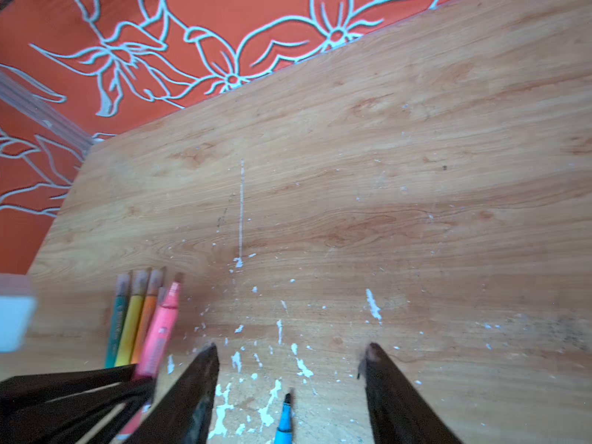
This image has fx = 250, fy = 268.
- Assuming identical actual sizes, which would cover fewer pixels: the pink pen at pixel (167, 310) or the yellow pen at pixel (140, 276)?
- The yellow pen.
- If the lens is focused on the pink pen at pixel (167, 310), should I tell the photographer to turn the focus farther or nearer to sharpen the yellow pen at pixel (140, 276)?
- Farther.
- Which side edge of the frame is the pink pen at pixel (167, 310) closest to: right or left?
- Left.
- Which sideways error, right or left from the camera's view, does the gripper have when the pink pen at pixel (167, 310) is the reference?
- Right.
